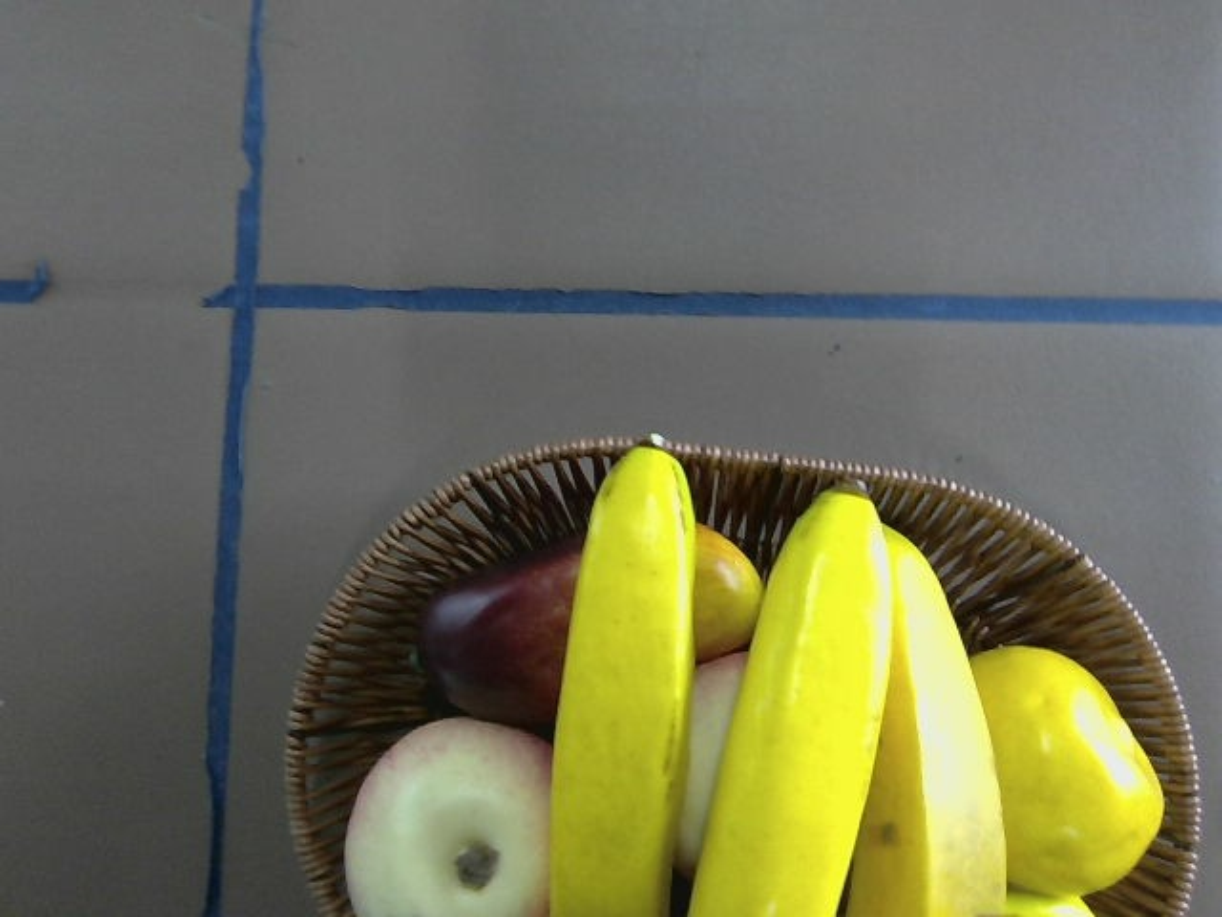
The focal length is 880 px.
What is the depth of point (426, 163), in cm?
36.6
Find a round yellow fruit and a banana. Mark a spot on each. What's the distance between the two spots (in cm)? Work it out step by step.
Round yellow fruit: at (1075, 774), depth ≈ 26.5 cm
Banana: at (631, 658), depth ≈ 25.5 cm
Gap across the image ≈ 13.9 cm
Depth gap = 26.5 - 25.5 = 1.0 cm
Distance = √(gap across the image² + depth gap²) = √(13.9² + 1.0²) = 13.9 cm
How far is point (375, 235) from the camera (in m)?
0.366
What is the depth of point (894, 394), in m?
0.351
